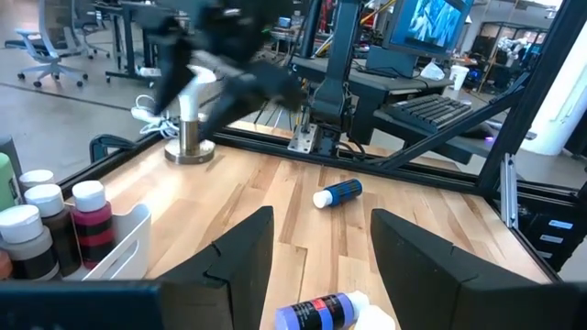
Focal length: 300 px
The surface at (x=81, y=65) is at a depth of 3.863 m.
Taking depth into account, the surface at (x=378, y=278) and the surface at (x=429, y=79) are 1.033 m apart.
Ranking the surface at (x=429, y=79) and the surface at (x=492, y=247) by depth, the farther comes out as the surface at (x=429, y=79).
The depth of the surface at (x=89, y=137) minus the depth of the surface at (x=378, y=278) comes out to 1.993 m.
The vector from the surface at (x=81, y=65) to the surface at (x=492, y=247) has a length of 4.848 m.
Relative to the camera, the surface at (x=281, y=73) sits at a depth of 0.260 m.
